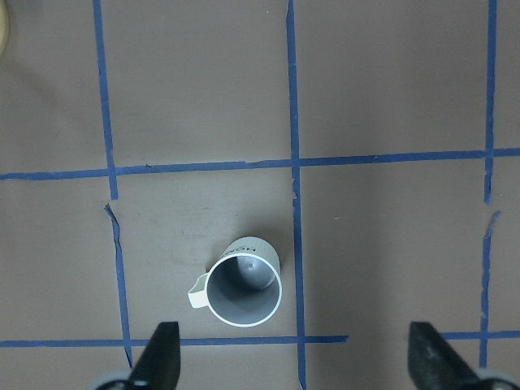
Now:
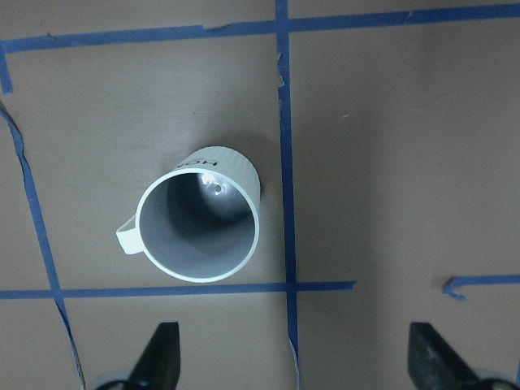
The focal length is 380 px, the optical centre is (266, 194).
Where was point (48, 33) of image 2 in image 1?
[146, 164]
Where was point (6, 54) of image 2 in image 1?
[117, 176]
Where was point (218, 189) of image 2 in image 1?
[251, 266]
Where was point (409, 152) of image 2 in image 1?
[381, 242]
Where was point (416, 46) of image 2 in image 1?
[381, 175]
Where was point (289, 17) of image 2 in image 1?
[300, 157]
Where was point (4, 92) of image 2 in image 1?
[112, 199]
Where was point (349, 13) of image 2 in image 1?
[337, 155]
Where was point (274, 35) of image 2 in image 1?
[290, 168]
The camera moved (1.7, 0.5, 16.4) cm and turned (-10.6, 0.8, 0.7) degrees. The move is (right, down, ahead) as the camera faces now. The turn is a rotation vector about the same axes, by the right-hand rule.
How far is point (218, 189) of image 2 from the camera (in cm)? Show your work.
Same point in image 1: (251, 266)
Lens distortion: small
With the camera's turn undone = (251, 266) rotated by (10.6, -0.8, -0.7) degrees = (246, 195)
Disparity in x = 246 - 218 = 28 px
Pixels from centre = 246 - 266 = -20 px
Depth = (focal length * move right - pixels from centre * move ahead) / disparity = (380 * 1.7 - (-20) * 16.4) / 28 = (646 - (-328)) / 28 = 974 / 28 = 34.8 cm
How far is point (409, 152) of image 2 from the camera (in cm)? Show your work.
Same point in image 1: (381, 242)
Lens distortion: small
With the camera's turn undone = (381, 242) rotated by (10.6, -0.8, -0.7) degrees = (375, 170)
Disparity in x = 375 - 409 = -34 px
Pixels from centre = 375 - 266 = 109 px
Depth = (focal length * move right - pixels from centre * move ahead) / disparity = (380 * 1.7 - 109 * 16.4) / (-34) = (646 - 1787.6) / (-34) = -1141.6 / (-34) = 33.6 cm
